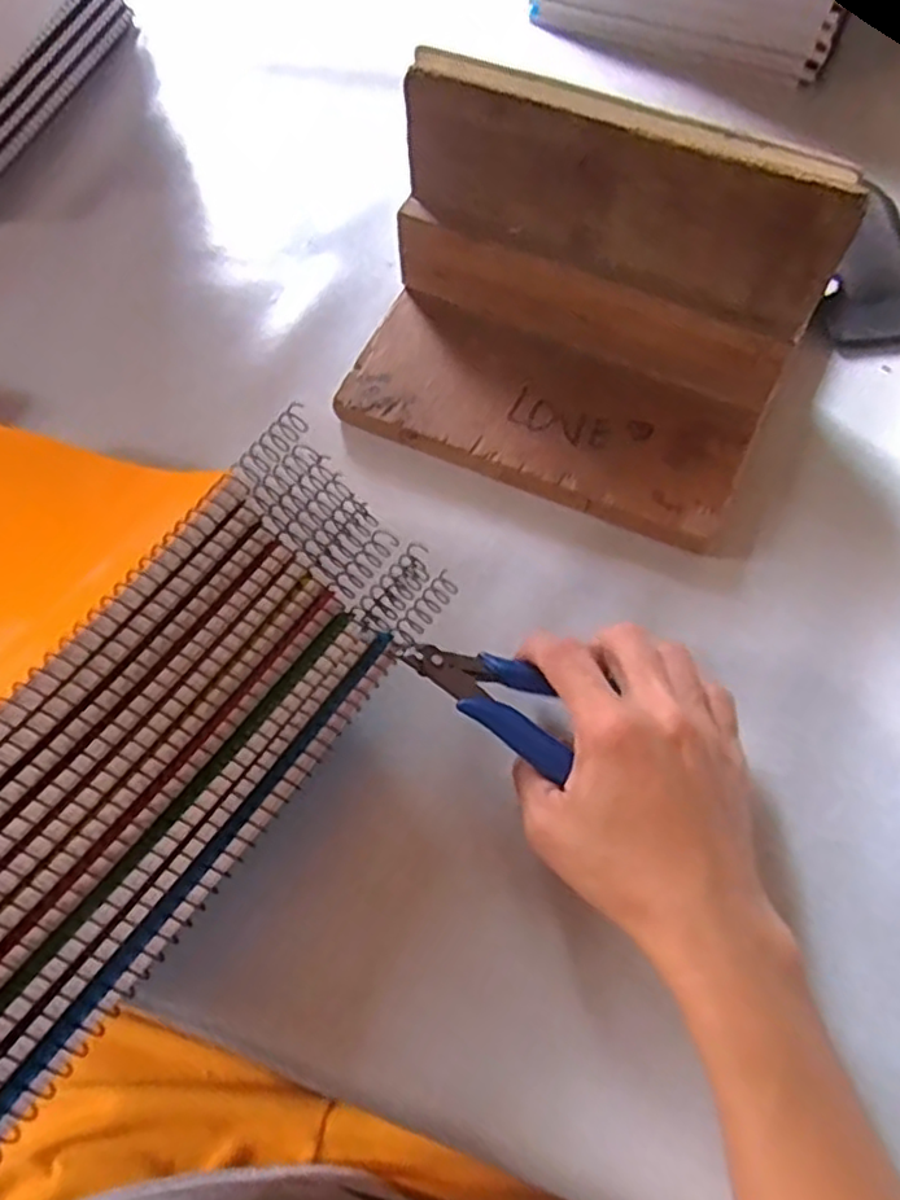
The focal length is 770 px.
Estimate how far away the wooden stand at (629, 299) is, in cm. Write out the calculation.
Edge pixels: (404, 79), (861, 222)
Physical size ≈ 22.7 cm
Apparent size = √((861 - 404)² + (222 - 79)²) = 479 px
Depth = focal length · physical size / apparent size = 770 · 22.7 / 479 = 36.5 cm
